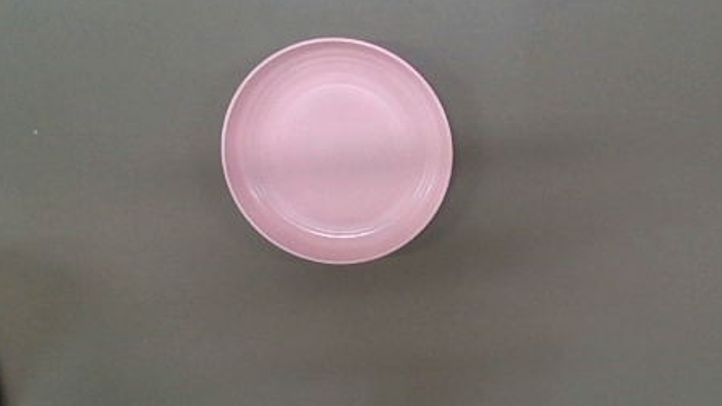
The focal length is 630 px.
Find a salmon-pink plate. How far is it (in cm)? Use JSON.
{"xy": [337, 152], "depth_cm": 55.7}
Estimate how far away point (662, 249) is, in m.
0.584
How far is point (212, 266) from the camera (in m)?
0.590
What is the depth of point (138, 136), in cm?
55.7
